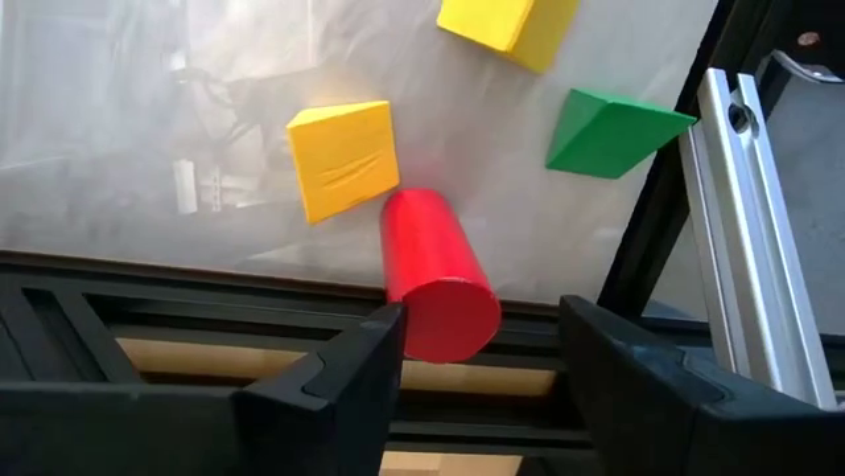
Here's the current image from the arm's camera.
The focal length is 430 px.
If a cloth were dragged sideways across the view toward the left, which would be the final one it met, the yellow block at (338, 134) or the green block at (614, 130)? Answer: the yellow block
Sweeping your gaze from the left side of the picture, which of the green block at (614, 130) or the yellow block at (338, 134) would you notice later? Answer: the green block
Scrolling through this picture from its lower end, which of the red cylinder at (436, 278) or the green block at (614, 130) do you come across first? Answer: the red cylinder
